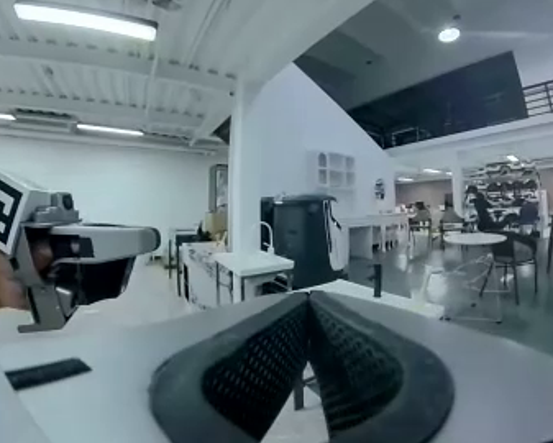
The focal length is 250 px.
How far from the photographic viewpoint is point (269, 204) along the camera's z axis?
2.88 m

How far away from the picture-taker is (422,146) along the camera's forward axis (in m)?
6.24

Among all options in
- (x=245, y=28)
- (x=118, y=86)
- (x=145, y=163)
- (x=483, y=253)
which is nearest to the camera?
(x=245, y=28)

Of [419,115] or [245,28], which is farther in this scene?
[419,115]

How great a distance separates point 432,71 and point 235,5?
6928 millimetres

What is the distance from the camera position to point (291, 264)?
213.4 cm

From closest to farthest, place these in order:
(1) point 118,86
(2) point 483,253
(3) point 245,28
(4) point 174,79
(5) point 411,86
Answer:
1. (3) point 245,28
2. (4) point 174,79
3. (1) point 118,86
4. (2) point 483,253
5. (5) point 411,86

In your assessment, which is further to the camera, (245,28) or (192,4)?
(245,28)

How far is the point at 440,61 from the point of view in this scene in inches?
206.63

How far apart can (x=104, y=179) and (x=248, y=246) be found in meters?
3.98

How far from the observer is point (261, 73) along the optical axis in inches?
91.60

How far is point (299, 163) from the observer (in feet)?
13.16

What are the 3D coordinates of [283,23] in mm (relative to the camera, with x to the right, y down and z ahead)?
(7, -1709, 1732)

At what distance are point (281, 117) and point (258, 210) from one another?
1.91 m

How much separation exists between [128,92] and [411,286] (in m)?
4.79

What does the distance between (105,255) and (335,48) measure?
861.9 cm

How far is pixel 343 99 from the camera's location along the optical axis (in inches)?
341.65

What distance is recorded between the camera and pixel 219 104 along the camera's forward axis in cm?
338.7

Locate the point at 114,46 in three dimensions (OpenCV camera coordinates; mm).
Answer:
(-1876, -1797, 2089)

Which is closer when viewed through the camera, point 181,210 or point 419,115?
point 181,210

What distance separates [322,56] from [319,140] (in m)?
4.95

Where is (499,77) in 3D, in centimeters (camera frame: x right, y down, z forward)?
(603.6, -368.4, 430.7)

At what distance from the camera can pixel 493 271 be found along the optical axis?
258.0 cm
